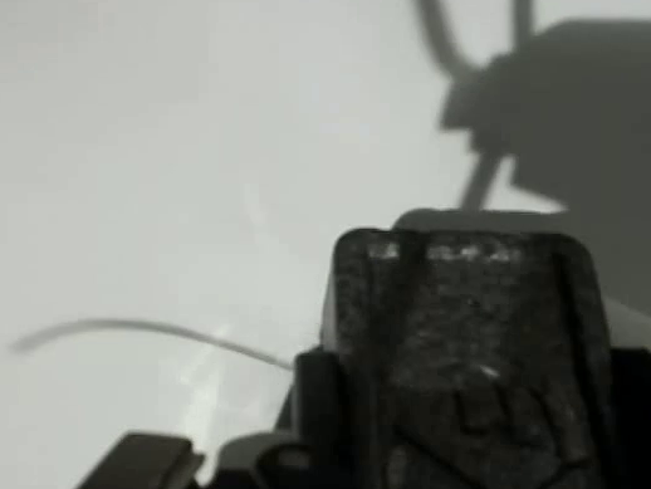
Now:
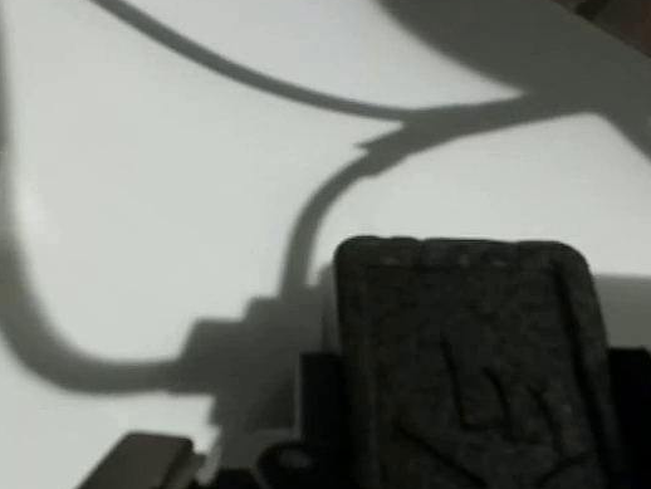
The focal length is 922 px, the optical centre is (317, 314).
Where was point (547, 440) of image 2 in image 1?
moved
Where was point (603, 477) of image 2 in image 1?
on the gripper
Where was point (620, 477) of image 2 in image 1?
on the gripper
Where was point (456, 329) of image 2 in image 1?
moved
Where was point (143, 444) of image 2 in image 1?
on the gripper
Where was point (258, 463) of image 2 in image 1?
on the gripper
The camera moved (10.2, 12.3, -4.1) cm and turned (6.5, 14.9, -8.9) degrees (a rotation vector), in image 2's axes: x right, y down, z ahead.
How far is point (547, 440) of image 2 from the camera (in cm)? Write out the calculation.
Match in image 1: it moved, so can't triangulate
Depth by eye ≈ 14.7 cm
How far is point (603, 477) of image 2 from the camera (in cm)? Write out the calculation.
Match in image 1: it moves with the camera, so can't triangulate
Depth by eye ≈ 14.5 cm
